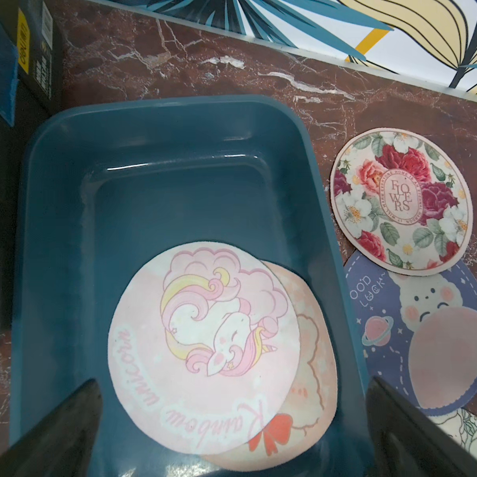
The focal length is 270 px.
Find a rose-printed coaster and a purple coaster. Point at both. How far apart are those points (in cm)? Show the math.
Rose-printed coaster: at (402, 202), depth ≈ 32.1 cm
Purple coaster: at (423, 325), depth ≈ 28.9 cm
Offset across the image ≈ 12.8 cm
Depth offset = 32.1 − 28.9 = 3.2 cm
Distance = √(offset across the image² + depth offset²) = √(12.8² + 3.2²) = 13.2 cm
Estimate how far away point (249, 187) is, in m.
0.299
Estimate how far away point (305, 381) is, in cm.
25.0
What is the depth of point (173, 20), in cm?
36.2
